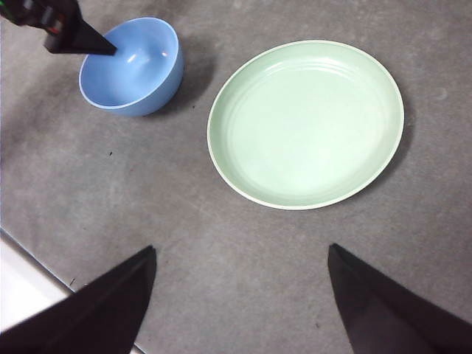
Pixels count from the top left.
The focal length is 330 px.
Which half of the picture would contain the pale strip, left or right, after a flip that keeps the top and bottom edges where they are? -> Right
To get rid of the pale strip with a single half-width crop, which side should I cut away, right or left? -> Left
